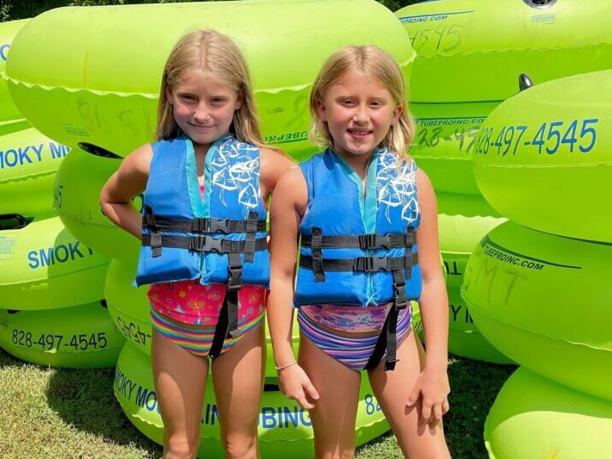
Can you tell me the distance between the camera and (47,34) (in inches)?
103

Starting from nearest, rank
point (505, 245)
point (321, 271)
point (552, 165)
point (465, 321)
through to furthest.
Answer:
point (321, 271)
point (552, 165)
point (505, 245)
point (465, 321)

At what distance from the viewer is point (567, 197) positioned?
92.5 inches

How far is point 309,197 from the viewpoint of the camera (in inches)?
75.5

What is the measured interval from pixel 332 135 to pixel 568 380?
1.30 metres

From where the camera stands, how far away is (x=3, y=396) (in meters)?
3.50

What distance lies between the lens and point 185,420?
6.86 ft

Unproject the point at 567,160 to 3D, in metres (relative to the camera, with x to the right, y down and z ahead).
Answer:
(0.84, -0.22, 2.31)

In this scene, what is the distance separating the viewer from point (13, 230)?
12.7ft

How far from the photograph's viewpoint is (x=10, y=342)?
391 cm

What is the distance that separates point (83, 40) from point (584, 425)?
217 centimetres

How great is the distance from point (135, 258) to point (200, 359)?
1.14m

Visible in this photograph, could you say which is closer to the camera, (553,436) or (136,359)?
(553,436)

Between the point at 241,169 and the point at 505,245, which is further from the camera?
the point at 505,245

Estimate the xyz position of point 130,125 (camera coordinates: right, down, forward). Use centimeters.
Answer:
(-61, -36, 252)

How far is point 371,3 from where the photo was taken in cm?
282

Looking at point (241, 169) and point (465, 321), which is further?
point (465, 321)

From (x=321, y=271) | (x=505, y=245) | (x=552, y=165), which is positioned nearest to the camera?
(x=321, y=271)

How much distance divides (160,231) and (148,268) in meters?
0.11

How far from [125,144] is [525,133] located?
1411mm

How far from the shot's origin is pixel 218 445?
2972mm

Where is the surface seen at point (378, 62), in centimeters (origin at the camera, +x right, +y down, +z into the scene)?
(18, -43, 184)

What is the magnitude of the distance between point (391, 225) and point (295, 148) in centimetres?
88
